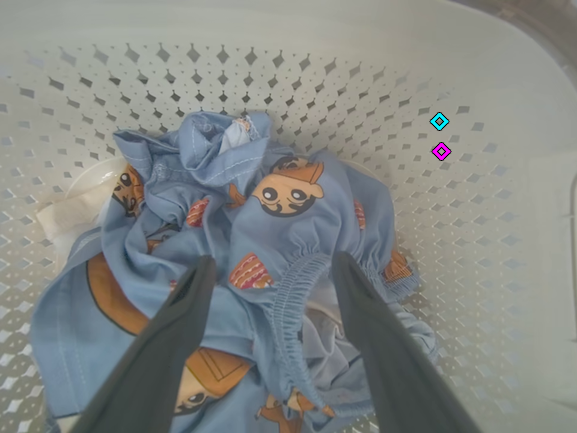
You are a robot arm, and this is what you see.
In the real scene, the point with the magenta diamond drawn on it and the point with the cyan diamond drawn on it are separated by 1.9 cm, point to point.
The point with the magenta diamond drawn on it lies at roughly 16.6 cm from the camera.
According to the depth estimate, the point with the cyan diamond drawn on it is 15.5 cm from the camera.
